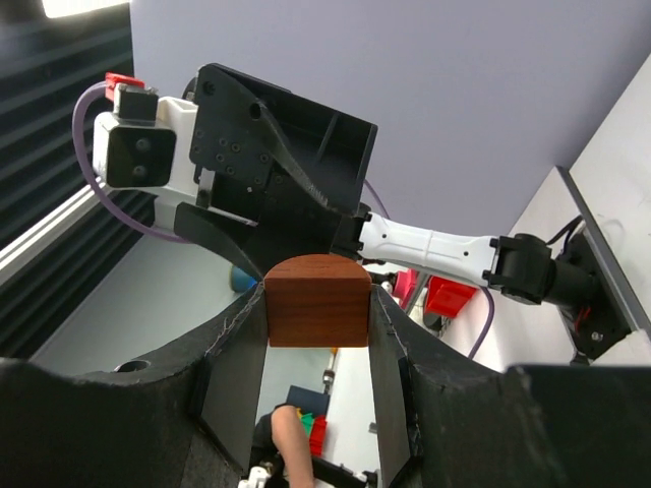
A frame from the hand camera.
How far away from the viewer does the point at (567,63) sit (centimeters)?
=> 65.0 centimeters
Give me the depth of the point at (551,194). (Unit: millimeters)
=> 738 millimeters
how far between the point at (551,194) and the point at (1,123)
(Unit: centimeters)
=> 321.0 centimeters
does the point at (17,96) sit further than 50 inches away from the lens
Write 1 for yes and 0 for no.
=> 1
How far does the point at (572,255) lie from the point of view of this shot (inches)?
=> 24.1 inches
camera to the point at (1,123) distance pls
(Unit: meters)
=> 2.558 meters
